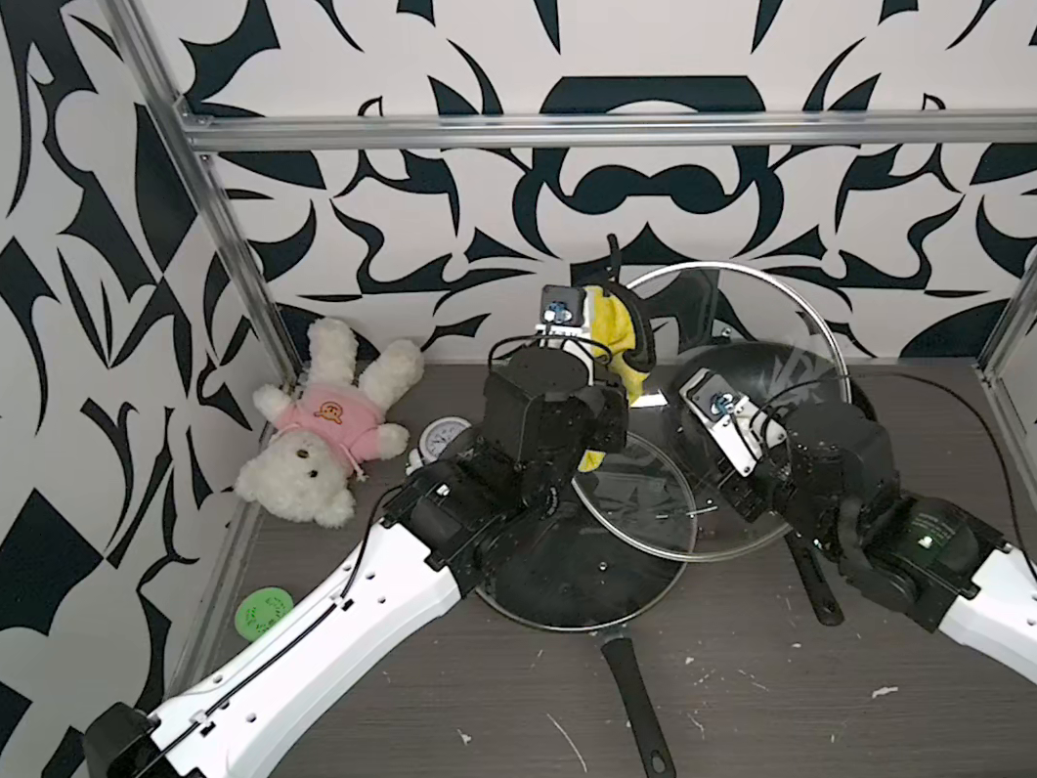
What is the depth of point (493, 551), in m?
0.49
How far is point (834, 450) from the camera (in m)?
0.51
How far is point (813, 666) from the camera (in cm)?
90.8
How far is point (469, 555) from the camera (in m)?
0.48
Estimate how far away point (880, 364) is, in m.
1.28
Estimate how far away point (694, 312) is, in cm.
96.9
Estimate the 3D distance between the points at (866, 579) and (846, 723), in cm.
42.7
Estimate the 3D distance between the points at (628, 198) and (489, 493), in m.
0.65
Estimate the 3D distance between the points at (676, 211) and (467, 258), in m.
0.32
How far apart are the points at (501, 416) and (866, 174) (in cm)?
77.4
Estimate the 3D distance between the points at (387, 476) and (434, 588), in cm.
63.4
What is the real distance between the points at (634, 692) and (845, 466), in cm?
40.1
